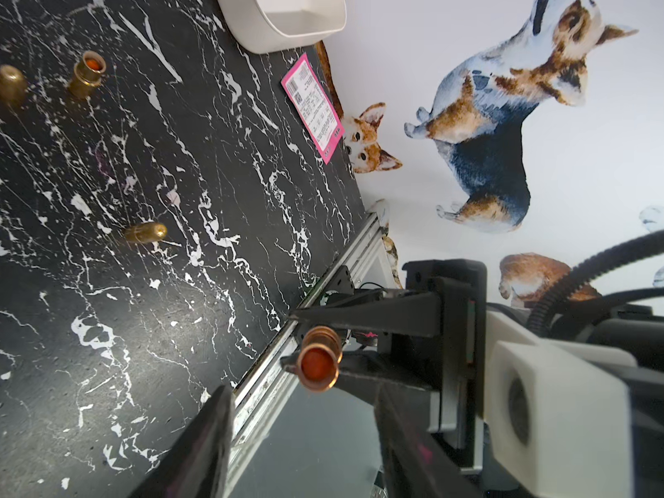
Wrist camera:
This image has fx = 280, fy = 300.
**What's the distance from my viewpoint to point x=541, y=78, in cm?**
~47.8 centimeters

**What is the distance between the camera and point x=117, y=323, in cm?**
~27.4 centimeters

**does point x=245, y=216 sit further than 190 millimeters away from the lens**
Yes

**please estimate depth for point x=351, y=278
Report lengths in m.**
~0.635 meters

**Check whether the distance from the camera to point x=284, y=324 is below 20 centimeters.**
No

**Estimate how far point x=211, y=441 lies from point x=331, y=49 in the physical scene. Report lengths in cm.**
~69.9 centimeters

